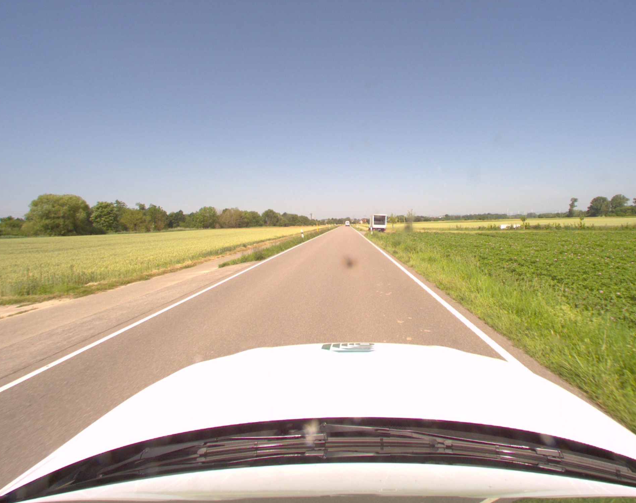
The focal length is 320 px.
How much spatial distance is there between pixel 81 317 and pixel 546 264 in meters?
12.9

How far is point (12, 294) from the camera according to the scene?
10.9 m

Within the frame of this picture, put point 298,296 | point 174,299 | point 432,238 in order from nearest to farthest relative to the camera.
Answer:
point 298,296
point 174,299
point 432,238

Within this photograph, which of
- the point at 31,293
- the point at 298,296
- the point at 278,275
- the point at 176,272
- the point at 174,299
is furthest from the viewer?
the point at 176,272

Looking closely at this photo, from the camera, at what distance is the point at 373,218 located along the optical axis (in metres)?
49.5

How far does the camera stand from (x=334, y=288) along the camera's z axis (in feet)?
24.8

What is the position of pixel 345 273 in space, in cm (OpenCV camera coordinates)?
(85, 61, 955)

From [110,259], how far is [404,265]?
1739 centimetres

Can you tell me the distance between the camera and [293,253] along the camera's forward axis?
677 inches

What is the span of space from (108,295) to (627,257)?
18312 mm

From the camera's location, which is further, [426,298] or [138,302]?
[138,302]

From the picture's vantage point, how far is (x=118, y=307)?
797cm

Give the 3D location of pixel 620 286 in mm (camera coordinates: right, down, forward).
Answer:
(7103, 810, 7156)

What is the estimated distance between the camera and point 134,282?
1252cm

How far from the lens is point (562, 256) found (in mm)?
12562

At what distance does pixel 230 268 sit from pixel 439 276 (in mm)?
8299

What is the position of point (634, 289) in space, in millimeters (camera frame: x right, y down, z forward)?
(7069, 856, 6793)

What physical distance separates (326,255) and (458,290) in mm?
9020

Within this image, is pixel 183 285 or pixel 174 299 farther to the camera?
pixel 183 285

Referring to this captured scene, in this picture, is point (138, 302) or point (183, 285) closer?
point (138, 302)

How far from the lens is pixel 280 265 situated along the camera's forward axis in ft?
40.6

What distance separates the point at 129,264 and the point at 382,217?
4252 centimetres

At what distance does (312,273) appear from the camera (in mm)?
9838
